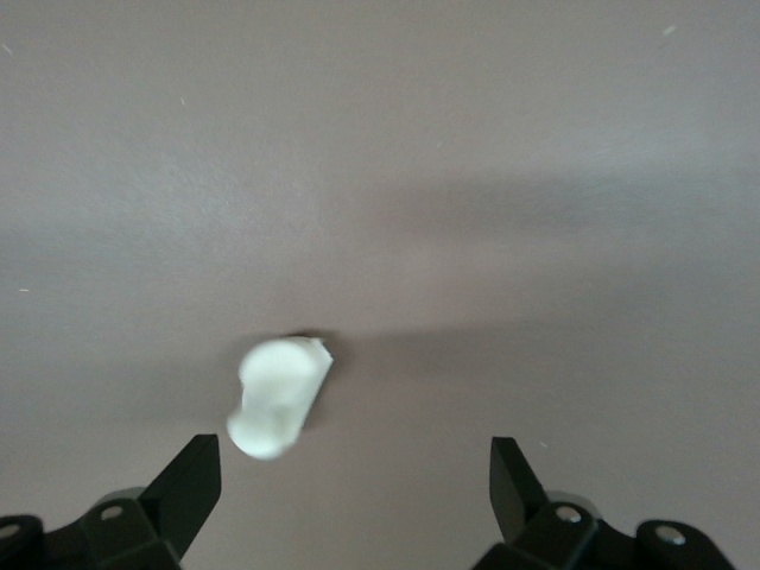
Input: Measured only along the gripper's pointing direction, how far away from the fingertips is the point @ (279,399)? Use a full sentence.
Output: The remaining forward travel before the fingers are even with the point @ (279,399) is 9.3 centimeters.
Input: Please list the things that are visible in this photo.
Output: A blurry white object, a plain greyish surface and two black gripper fingers are visible.
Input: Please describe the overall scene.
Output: A smooth, greyish surface with soft reflections and a few small pale specks fills the view. A blurry white object with rounded parts rests on it, left of centre. Two black gripper fingers with visible screws reach in from the lower corners.
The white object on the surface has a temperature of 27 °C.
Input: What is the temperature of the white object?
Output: 27 °C
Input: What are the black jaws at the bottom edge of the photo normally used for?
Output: They are normally used for grasping and holding objects.
